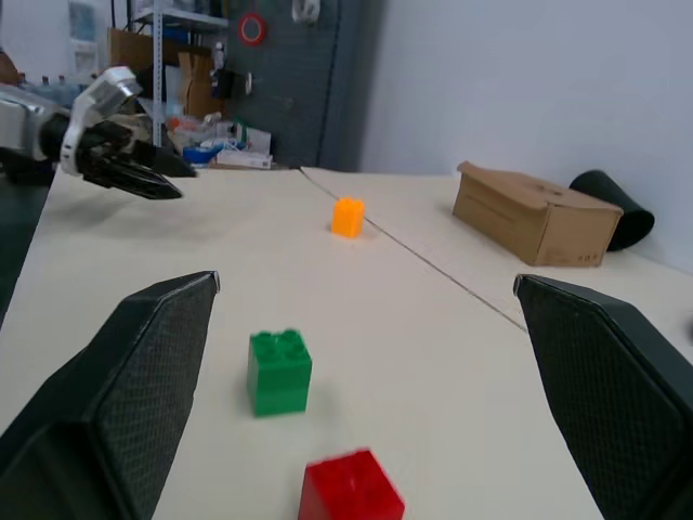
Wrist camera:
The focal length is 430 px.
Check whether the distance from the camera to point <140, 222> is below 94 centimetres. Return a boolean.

true

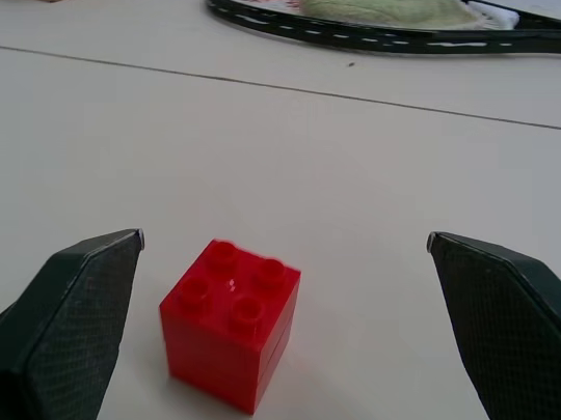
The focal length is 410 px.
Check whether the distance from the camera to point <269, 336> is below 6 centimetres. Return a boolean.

false

